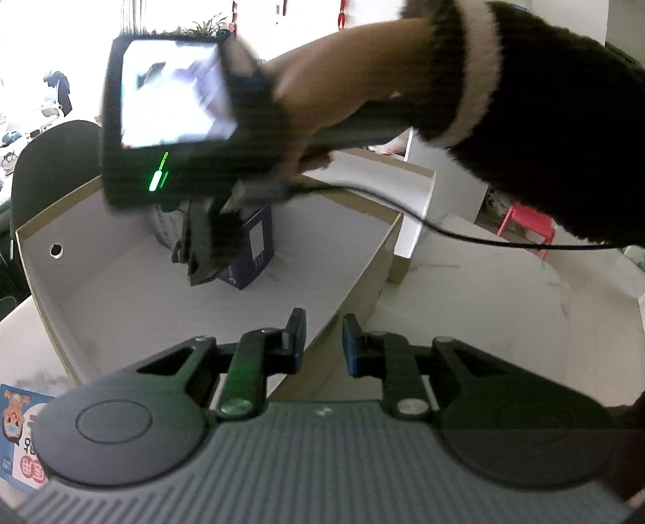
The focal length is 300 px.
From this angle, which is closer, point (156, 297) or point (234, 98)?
point (234, 98)

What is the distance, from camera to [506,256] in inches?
14.94

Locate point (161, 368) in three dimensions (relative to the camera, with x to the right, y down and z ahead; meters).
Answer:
(-0.049, 0.036, 0.076)

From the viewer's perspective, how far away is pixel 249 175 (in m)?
0.124

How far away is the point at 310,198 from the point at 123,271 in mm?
243

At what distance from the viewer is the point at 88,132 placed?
648mm

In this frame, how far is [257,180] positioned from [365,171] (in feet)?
1.311

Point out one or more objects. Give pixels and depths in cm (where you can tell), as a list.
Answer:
- purple carton (258, 250): 30.6 cm
- box lid (419, 202)
- white table (484, 306): 30.9 cm
- blue printed packet (20, 435)
- cardboard box (101, 258): 28.6 cm
- dark sleeve (524, 121)

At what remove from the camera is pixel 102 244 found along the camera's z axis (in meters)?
0.283

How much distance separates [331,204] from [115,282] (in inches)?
10.45

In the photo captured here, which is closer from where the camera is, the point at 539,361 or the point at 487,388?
the point at 487,388

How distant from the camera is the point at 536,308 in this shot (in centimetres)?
30.7

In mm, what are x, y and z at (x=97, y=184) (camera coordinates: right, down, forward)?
(-248, -73, 253)

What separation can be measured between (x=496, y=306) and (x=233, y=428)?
34.2 cm

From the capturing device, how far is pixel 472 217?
1648 millimetres

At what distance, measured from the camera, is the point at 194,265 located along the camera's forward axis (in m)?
0.183

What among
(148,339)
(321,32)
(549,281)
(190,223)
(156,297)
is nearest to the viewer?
(190,223)

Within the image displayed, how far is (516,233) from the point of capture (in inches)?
65.43
